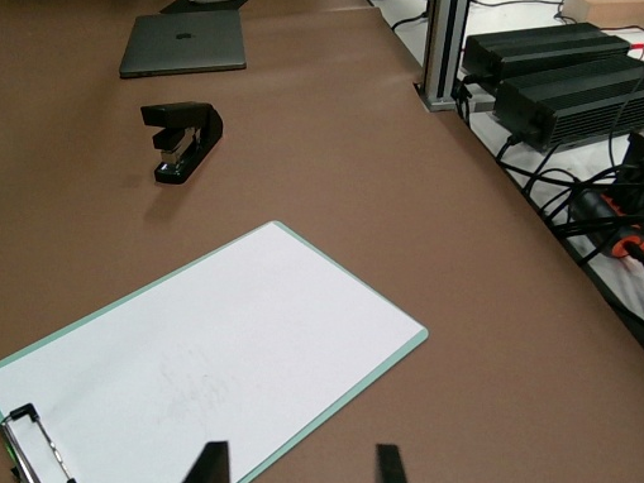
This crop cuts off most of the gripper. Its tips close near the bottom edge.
If you want to line up with the clipboard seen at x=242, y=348, is it a left or a right move? Answer in a sentence.
To grasp the clipboard, the jaws have to slide left.
What advance is still needed to bring the fingertips level with the clipboard? Answer in a sentence.
The remaining forward travel before the fingers are even with the clipboard is 9.8 in.
